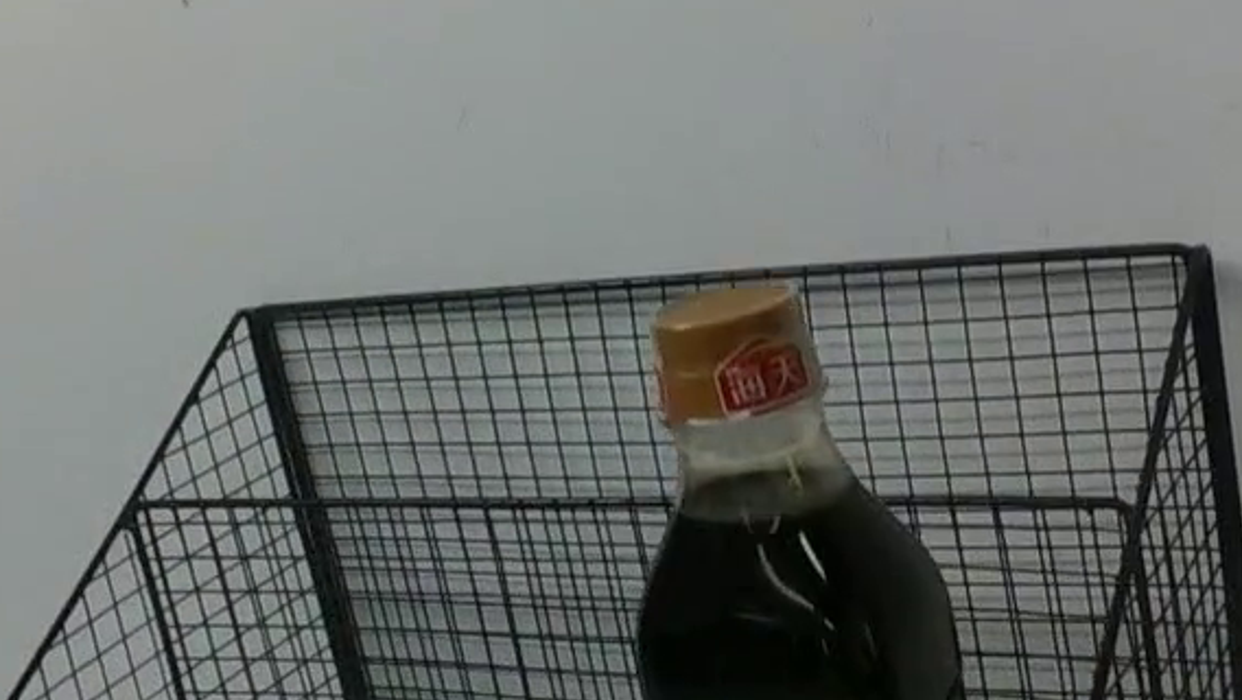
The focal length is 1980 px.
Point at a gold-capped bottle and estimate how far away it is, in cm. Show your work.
Location: (801, 604)
Edges: (642, 681), (953, 623)
Span in the image = sqrt((953 - 642)^2 + (681 - 623)^2) = 316 px
True span: about 6.8 cm
Distance = focal length * true span / span in the image = 1980 * 6.8 / 316 = 42.6 cm
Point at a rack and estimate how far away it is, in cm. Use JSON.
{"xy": [405, 648], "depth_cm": 78.7}
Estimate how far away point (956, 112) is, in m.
0.612
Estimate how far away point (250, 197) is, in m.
0.756
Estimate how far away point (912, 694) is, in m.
0.417
